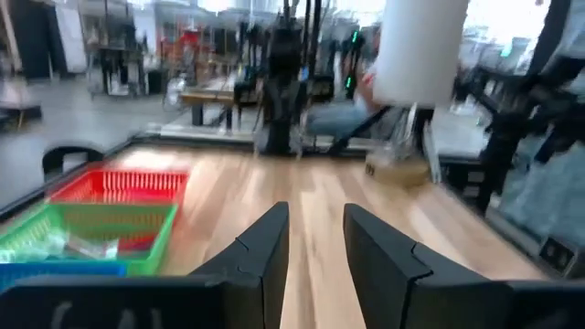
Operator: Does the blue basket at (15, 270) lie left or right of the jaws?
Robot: left
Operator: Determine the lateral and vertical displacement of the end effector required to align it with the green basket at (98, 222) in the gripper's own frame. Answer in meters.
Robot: left by 0.25 meters, down by 0.13 meters
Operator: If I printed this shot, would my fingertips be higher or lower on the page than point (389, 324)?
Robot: higher
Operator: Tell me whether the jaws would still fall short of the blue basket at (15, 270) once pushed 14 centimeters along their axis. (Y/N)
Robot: N
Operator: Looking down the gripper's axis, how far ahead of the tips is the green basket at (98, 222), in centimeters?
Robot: 22 centimeters
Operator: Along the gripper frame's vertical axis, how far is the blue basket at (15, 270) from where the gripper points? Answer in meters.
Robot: down by 0.12 meters
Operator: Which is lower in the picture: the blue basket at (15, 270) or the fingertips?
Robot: the blue basket at (15, 270)
